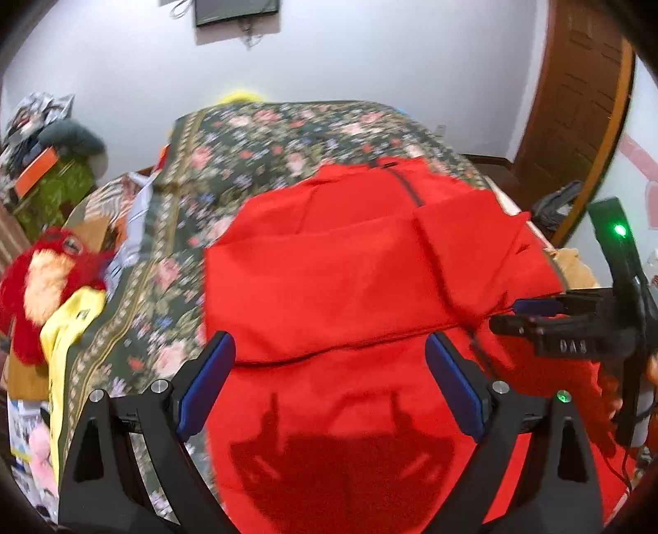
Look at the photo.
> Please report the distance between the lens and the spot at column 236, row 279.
0.297 meters.
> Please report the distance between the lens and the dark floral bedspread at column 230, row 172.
0.410 meters.
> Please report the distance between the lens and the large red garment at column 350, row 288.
0.262 meters.
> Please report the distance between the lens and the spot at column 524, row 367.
0.196 meters.
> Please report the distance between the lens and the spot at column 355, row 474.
0.151 meters.
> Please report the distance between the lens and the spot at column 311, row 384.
0.202 meters.
